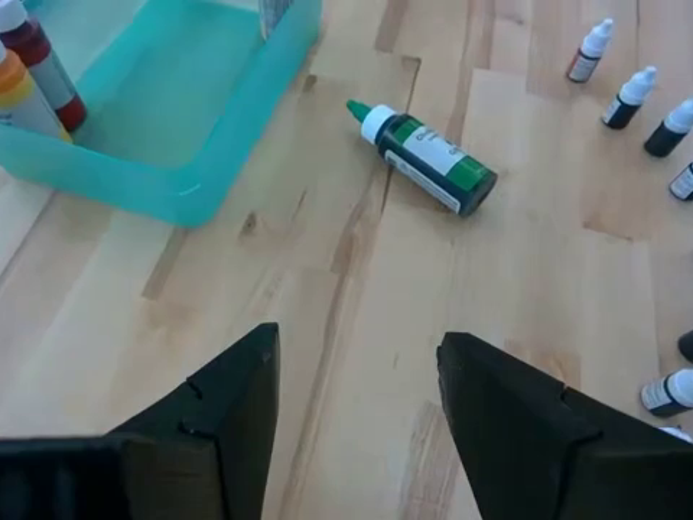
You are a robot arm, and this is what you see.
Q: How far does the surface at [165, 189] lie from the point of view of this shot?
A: 0.263 meters
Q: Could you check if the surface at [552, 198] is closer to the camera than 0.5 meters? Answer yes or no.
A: yes
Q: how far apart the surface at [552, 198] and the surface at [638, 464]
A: 0.307 meters
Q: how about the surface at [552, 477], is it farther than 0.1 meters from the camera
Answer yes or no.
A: no
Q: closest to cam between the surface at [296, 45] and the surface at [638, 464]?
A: the surface at [638, 464]
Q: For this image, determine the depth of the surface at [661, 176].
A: 0.345 meters
